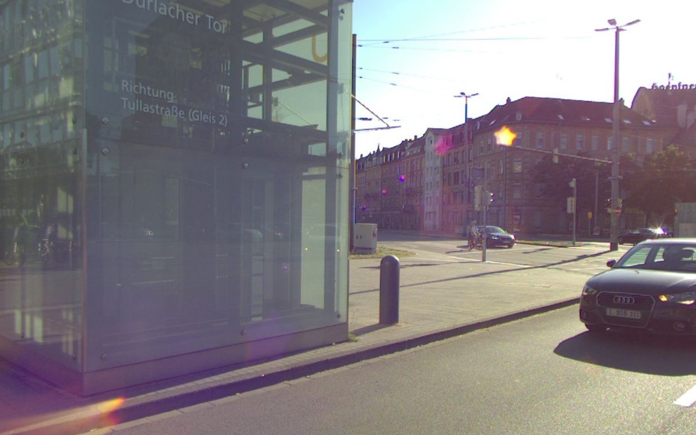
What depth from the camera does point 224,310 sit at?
553cm

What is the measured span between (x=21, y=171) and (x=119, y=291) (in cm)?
176

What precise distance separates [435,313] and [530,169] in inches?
2969

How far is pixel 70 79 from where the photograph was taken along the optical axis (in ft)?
15.1

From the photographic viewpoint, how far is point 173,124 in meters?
5.15

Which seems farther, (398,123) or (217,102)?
(398,123)

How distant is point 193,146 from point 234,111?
24.6 inches

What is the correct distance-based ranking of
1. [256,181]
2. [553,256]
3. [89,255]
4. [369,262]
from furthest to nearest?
[553,256] → [369,262] → [256,181] → [89,255]

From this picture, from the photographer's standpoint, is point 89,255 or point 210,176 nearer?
point 89,255

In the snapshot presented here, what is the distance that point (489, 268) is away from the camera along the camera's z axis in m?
20.0

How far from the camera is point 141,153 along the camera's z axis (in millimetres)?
4900

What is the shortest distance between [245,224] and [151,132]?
1.33 meters

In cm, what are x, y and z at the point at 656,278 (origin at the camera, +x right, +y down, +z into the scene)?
(415, 80, 778)

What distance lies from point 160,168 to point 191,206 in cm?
45

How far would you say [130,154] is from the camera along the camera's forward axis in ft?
15.9

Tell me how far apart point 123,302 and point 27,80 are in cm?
233

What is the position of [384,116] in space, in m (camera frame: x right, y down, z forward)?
(0.49, -1.35, 7.89)

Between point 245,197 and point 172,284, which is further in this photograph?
point 245,197

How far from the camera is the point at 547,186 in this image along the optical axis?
7316 centimetres

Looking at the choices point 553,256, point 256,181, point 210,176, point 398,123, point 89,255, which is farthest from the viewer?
point 553,256

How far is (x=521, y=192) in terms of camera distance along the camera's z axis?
8087 cm

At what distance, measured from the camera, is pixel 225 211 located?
5554mm

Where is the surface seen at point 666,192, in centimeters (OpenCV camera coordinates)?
(4068, -308, 7430)
